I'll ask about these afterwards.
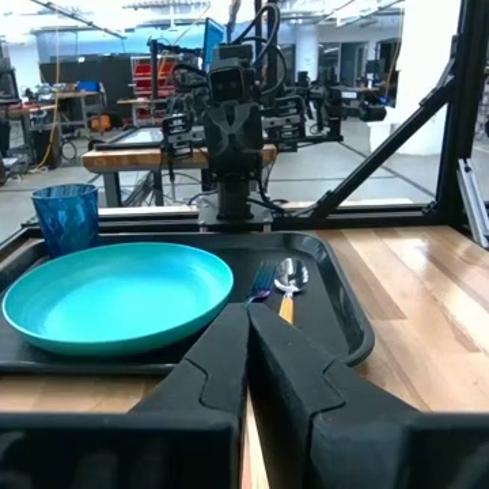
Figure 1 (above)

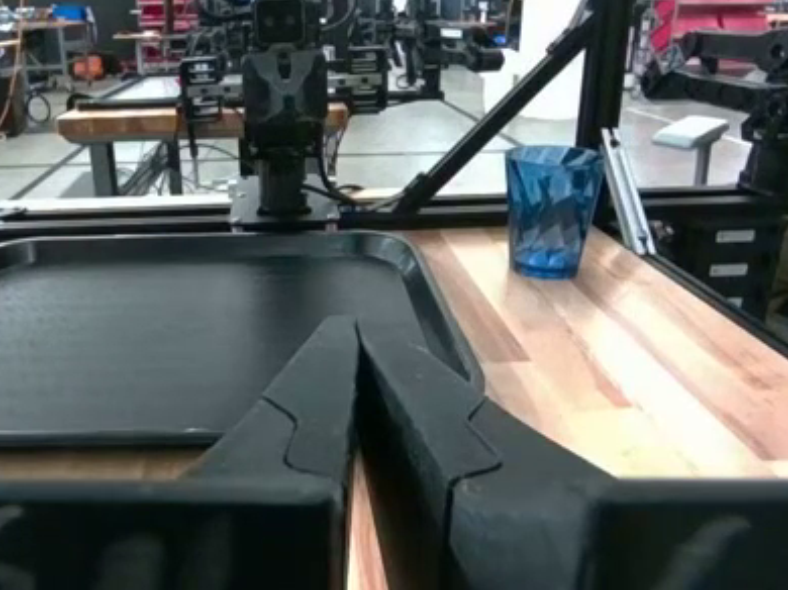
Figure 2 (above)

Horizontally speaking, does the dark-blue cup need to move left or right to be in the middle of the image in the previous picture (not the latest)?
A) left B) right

B)

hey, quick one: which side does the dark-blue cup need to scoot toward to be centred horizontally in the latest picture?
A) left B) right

A)

